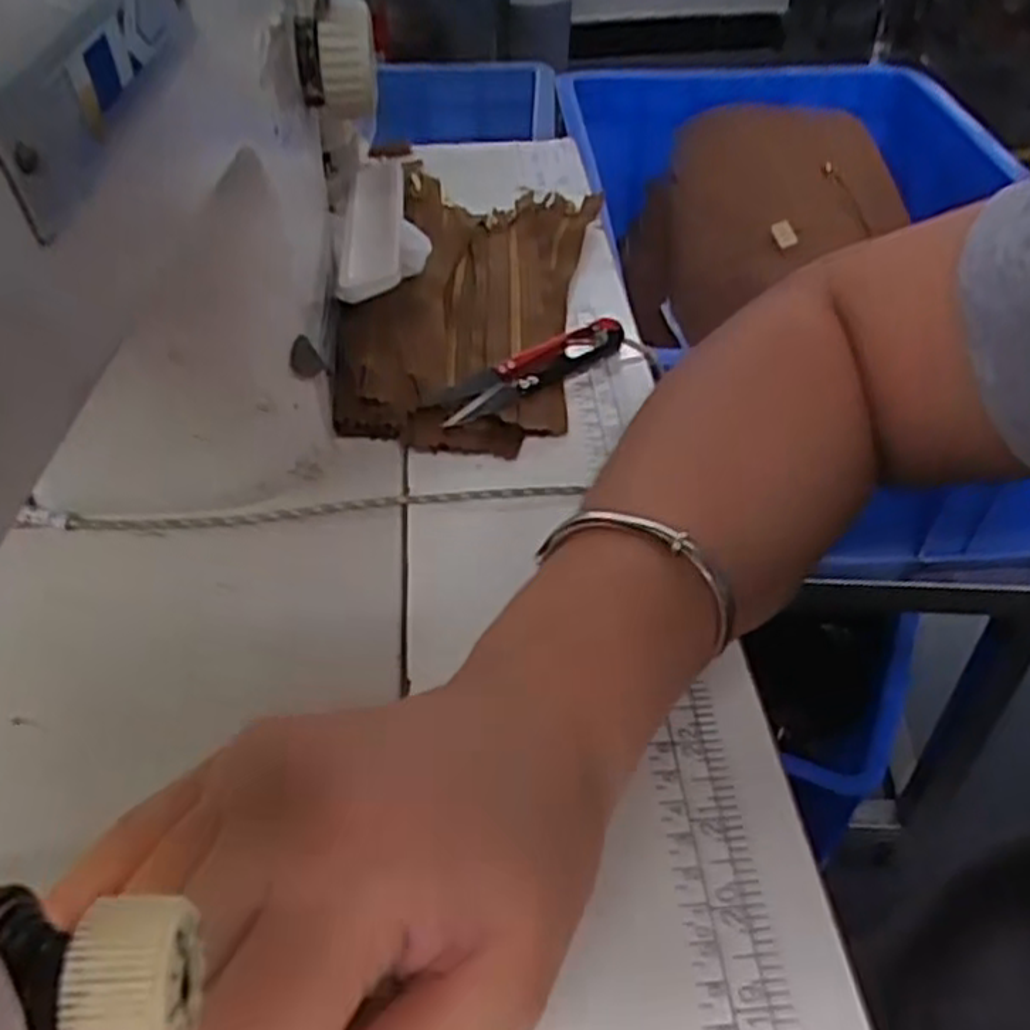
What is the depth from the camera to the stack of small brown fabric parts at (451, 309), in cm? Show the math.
Opposite edges: (418, 161), (376, 438)
Physical span across the line of sight ≈ 13.8 cm
Span in pixels = √((418 − 376)² + (438 − 161)²) = 280 px
Focal length ≈ 950 px
Distance from the camera = focal length × physical span ÷ span in pixels = 950 × 13.8 ÷ 280 = 46.8 cm
